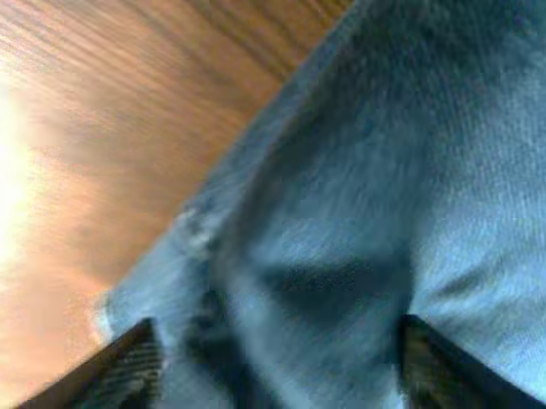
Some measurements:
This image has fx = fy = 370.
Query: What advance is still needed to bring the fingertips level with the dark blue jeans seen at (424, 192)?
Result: About 1.9 cm
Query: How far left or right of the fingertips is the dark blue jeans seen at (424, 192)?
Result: Right 3.9 cm
